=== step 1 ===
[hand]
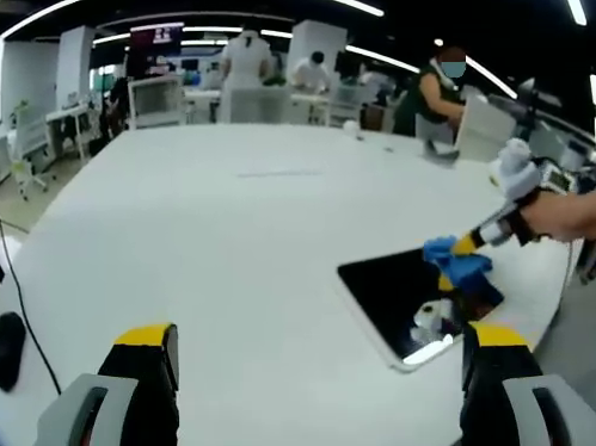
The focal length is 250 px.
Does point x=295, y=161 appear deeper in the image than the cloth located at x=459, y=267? yep
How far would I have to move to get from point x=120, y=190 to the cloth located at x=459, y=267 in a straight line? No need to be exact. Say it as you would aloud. six hundred forty millimetres
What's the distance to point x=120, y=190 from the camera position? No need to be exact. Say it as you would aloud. four hundred thirty-nine millimetres
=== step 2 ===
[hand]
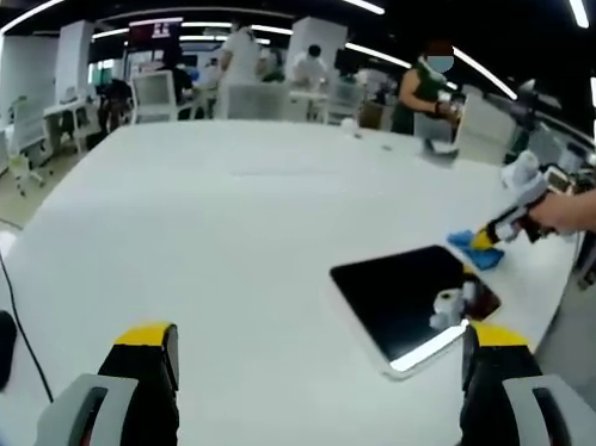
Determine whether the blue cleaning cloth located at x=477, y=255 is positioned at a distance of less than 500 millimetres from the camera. yep
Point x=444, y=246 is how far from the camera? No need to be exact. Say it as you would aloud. three hundred ninety-eight millimetres
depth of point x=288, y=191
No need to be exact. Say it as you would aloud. four hundred ninety-six millimetres
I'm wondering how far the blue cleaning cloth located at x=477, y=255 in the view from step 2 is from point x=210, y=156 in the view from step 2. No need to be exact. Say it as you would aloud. six hundred thirty-six millimetres
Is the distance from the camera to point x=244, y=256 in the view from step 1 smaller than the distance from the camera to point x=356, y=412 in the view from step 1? nope
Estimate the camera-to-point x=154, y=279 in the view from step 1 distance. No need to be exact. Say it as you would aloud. two hundred sixty-six millimetres
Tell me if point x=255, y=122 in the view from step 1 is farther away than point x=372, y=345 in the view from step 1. yep
